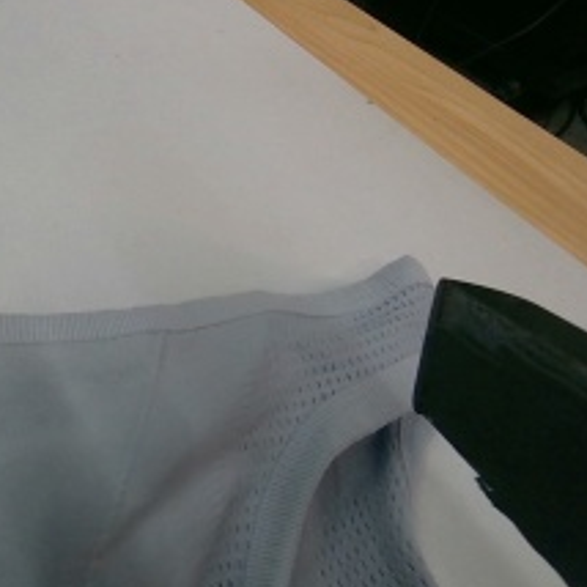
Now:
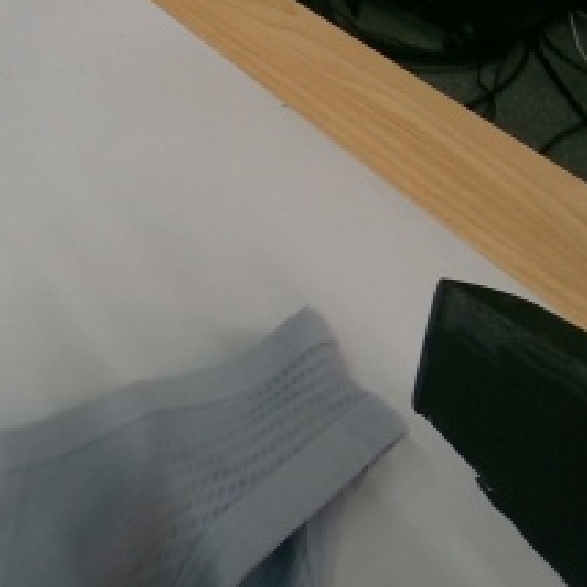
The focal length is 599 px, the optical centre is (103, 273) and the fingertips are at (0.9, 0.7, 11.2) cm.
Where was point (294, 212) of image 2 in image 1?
[380, 190]
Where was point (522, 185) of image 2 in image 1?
out of view
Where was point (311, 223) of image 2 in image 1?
[395, 200]
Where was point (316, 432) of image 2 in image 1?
[415, 349]
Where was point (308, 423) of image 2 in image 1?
[408, 342]
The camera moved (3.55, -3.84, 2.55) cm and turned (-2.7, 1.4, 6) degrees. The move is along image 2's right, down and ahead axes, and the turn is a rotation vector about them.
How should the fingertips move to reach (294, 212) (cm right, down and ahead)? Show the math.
Same point in image 1: (380, 190)
Lens distortion: small
With the camera's turn undone = (380, 190) rotated by (2.7, -1.4, -6) degrees = (353, 134)
Shift in y = 134 - 212 = -78 px
Pixels from centre = 134 - 273 = -139 px
Depth = (focal length × move down - pixels from centre × move ahead) / shift = (599 × (-3.84) - (-139) × 2.55) / (-78) = (-2300.16 - (-354.45)) / (-78) = -1945.71 / (-78) = 24.9 cm
Right of the camera = (x - centre x) × depth / focal length = (294 - 103) × 24.9 / 599 = 7.9 cm
Down from the camera = (y - centre y) × depth / focal length = (212 - 273) × 24.9 / 599 = -2.5 cm
Offset = (right, down, depth) - fingertips = (7.9, -2.5, 24.9) - (0.9, 0.7, 11.2) = (7.0, -3.2, 13.7) cm
Between the fingers? no
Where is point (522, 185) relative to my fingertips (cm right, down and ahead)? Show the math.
Same point in image 1: out of view, so can't triangulate
Depth ≈ 28.1 cm
Right of the camera ≈ 19.9 cm
Down from the camera ≈ -4.2 cm
Offset = (right, down, depth) - fingertips = (19.9, -4.2, 28.1) - (0.9, 0.7, 11.2) = (19.0, -4.9, 16.9) cm
Between the fingers? no
